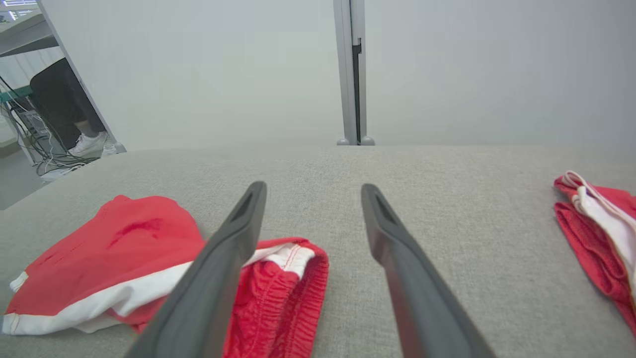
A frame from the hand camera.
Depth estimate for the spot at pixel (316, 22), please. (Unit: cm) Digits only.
60.1

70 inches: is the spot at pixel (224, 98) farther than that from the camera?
Nope

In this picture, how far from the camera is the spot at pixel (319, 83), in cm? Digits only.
67.5

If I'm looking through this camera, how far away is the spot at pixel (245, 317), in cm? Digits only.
15.2

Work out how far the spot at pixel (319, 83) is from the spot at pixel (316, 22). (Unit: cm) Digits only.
14.6

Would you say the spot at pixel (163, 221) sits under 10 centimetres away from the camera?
Nope

